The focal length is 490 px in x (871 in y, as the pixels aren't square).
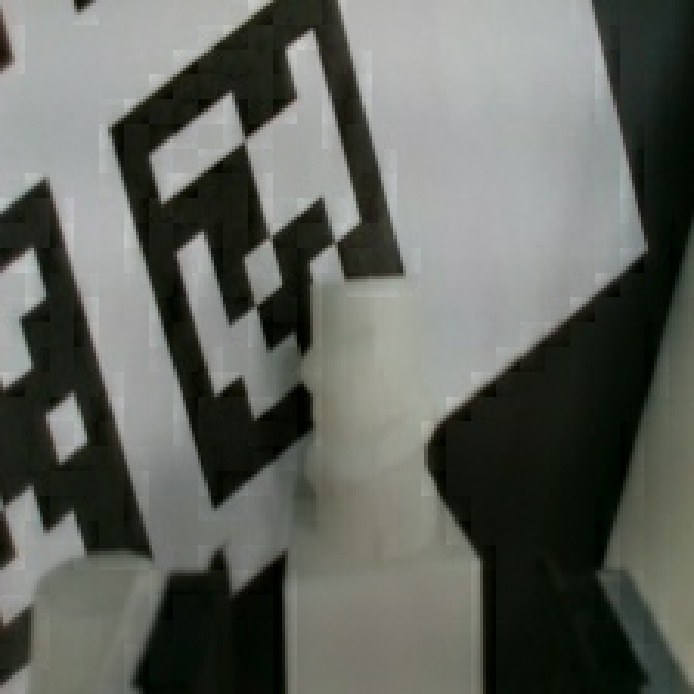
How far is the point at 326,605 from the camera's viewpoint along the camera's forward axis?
2.54 inches

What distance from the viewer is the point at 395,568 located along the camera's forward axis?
0.214 ft

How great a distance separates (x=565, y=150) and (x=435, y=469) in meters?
0.048

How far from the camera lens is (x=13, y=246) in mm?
98

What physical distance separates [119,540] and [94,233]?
0.117ft

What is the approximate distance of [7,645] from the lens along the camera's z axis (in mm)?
100

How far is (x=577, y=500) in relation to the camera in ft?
0.357

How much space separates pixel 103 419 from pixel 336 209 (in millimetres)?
53

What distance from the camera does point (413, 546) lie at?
0.068 m

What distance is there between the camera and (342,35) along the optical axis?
10.1 centimetres

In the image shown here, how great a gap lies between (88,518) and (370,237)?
2.62 inches

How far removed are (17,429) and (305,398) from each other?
0.058 m

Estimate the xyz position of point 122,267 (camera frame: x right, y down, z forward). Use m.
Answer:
(-0.046, -0.008, 0.099)

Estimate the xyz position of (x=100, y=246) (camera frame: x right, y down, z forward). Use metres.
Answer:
(-0.051, -0.011, 0.099)

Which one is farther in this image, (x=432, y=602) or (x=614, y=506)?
(x=614, y=506)

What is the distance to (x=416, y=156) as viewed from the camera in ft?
0.339

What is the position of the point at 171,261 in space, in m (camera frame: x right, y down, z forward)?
(-0.037, -0.009, 0.100)

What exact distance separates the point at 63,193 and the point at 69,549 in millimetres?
41

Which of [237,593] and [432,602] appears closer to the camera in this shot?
[432,602]

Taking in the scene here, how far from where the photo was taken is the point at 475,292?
105 millimetres
